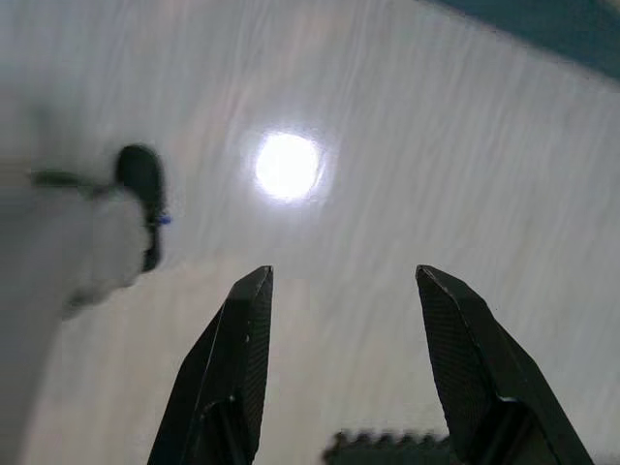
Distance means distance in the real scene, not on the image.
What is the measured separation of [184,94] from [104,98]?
0.365ft

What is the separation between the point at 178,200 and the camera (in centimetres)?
61.7

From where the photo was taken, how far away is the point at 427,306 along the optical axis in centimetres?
10.7

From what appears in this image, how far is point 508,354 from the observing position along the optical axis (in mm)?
74

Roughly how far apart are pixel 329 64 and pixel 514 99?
35.9 cm

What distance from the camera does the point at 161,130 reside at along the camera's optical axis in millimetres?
585

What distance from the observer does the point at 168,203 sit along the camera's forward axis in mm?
618

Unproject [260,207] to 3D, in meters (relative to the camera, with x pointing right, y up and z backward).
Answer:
(-0.083, 0.033, -0.649)

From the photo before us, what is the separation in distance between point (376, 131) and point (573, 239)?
0.519 meters

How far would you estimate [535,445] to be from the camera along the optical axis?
6.5 centimetres

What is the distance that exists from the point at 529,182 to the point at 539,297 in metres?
0.254

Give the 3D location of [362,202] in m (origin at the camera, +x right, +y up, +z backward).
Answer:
(0.090, 0.043, -0.680)

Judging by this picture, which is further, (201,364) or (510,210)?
(510,210)

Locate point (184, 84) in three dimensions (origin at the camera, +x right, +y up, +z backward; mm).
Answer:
(-187, 212, -582)

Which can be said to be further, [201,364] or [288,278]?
[288,278]

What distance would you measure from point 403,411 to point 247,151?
596 mm

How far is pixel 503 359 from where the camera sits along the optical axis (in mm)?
73

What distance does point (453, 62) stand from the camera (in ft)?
2.195

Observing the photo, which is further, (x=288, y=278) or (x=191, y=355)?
(x=288, y=278)

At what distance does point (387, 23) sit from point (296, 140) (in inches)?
9.28

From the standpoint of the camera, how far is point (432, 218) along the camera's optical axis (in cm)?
72.2
